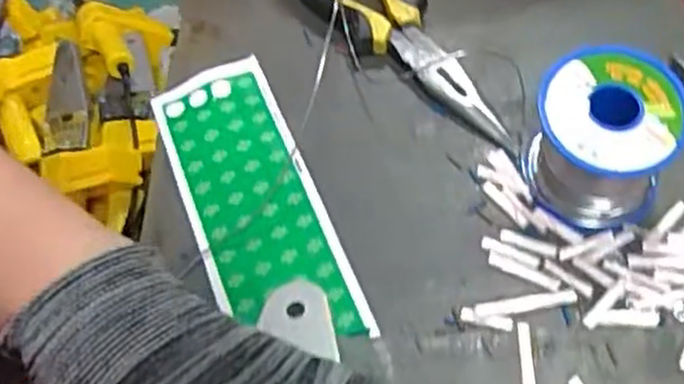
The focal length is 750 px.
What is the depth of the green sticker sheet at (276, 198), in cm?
37.1
